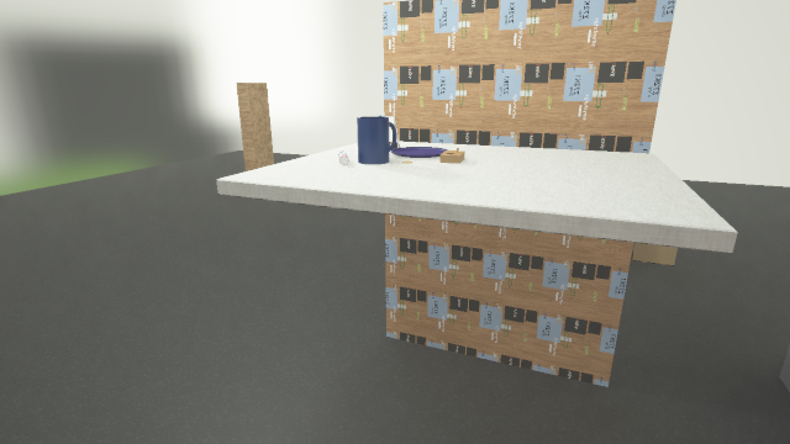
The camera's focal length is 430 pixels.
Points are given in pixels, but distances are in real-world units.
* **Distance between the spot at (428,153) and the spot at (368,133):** 21.1 cm
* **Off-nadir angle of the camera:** 72 degrees
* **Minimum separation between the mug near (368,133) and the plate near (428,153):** 2.5 cm
